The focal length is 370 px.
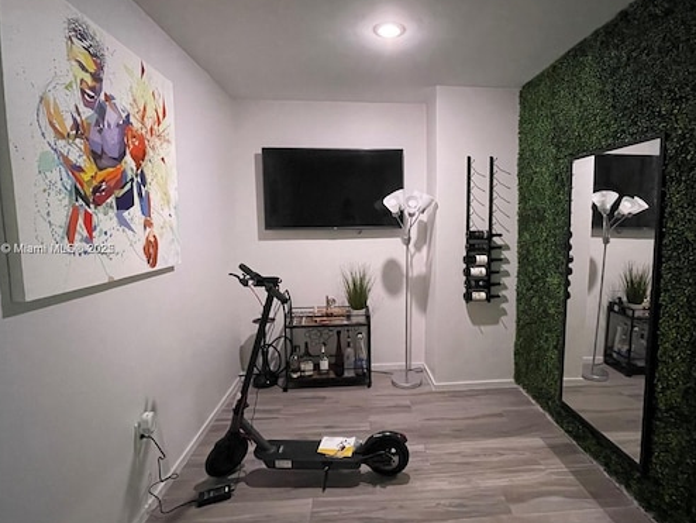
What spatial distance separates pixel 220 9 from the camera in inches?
70.7

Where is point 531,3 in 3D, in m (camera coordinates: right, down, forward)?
(0.88, -1.23, 1.62)

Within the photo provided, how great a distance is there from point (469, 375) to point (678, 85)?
238cm

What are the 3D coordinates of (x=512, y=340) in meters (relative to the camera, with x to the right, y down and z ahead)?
(1.39, 0.66, 2.97)

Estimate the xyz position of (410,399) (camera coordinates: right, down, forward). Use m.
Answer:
(0.51, 1.08, 2.89)

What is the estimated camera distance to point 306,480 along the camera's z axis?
2.10 metres

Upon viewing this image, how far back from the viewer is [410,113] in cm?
321

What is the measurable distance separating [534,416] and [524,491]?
81 cm

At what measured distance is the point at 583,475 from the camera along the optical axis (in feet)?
6.35

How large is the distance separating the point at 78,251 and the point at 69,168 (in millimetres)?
284

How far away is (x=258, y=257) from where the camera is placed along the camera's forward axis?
340 cm

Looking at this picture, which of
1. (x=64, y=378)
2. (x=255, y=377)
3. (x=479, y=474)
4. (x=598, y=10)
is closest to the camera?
(x=64, y=378)

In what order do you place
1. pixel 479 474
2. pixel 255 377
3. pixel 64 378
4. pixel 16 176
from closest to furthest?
pixel 16 176, pixel 64 378, pixel 479 474, pixel 255 377

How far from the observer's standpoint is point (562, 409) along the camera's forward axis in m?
2.32

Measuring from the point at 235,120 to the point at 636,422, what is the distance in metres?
3.47

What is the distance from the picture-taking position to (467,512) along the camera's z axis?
175 cm

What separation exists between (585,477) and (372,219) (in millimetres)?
2317

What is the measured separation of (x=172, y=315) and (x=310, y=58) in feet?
5.73

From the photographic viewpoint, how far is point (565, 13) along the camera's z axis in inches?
66.7

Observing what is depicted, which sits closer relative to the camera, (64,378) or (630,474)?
(64,378)

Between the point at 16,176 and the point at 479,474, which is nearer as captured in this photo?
the point at 16,176

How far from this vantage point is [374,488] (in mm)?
1972

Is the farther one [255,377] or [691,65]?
[255,377]
